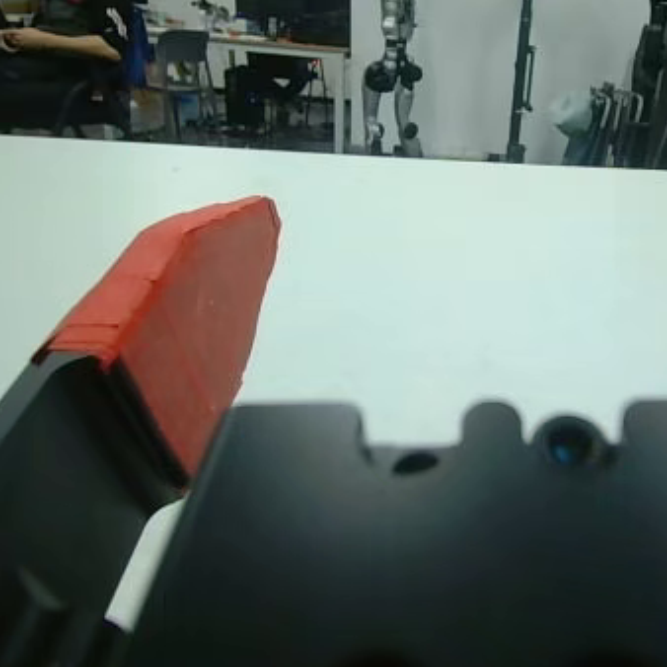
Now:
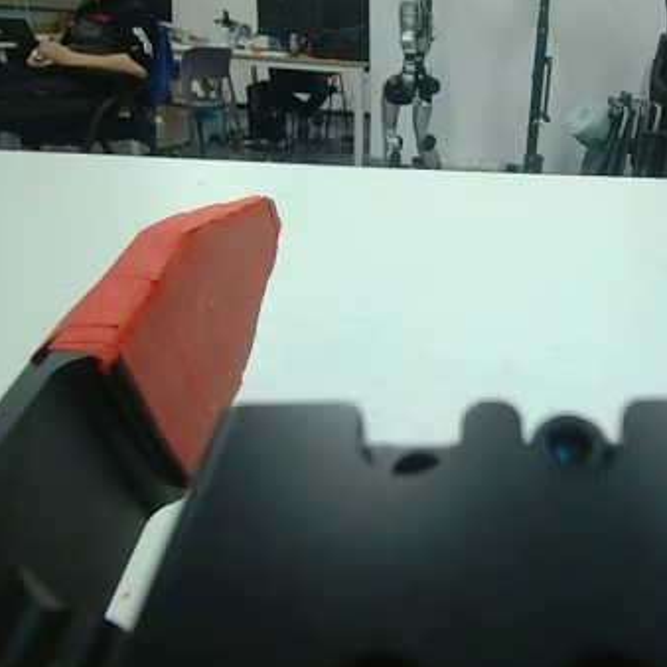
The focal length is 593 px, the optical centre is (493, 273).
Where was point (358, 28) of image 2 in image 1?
[339, 13]
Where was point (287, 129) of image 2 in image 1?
[265, 115]
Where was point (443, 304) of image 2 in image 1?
[431, 299]
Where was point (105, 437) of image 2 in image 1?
on the gripper
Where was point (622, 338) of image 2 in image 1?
[611, 333]
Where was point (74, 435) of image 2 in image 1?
on the gripper
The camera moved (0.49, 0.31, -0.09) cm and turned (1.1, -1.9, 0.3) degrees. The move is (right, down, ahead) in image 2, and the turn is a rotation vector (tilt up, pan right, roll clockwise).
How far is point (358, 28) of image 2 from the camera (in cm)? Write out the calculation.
Same point in image 1: (339, 13)
Lens distortion: small
Corrected for the turn = (339, 13) rotated by (-1.1, 1.9, -0.3) degrees = (360, 29)
Shift in x = 360 − 358 = 2 px, too small to triangulate
Depth by eye ≈ 315.8 cm
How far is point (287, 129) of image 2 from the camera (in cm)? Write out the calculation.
Same point in image 1: (265, 115)
Lens distortion: small
Corrected for the turn = (265, 115) rotated by (-1.1, 1.9, -0.3) degrees = (288, 130)
Shift in x = 288 − 287 = 1 px, too small to triangulate
Depth by eye ≈ 339.0 cm
